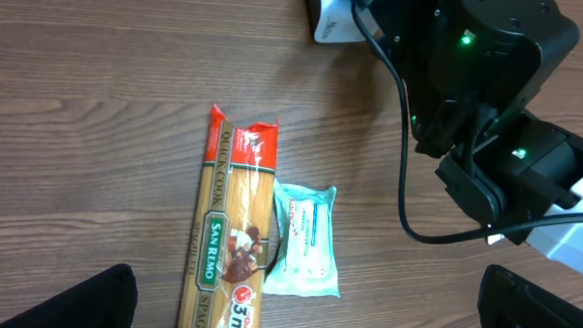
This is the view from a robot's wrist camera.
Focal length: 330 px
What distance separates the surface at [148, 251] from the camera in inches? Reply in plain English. It's roughly 14 inches from the lens.
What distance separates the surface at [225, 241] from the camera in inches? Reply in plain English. It's roughly 13 inches from the lens.
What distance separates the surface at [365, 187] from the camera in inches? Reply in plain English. It's roughly 17 inches from the lens.
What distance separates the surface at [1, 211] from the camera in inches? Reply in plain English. It's roughly 13 inches from the lens.
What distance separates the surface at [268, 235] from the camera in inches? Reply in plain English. It's roughly 14 inches from the lens.
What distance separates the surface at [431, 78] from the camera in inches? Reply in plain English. It's roughly 10 inches from the lens.
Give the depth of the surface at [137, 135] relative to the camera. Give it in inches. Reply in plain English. About 15 inches.
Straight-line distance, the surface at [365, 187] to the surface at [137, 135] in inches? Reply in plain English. Roughly 11 inches in a straight line.
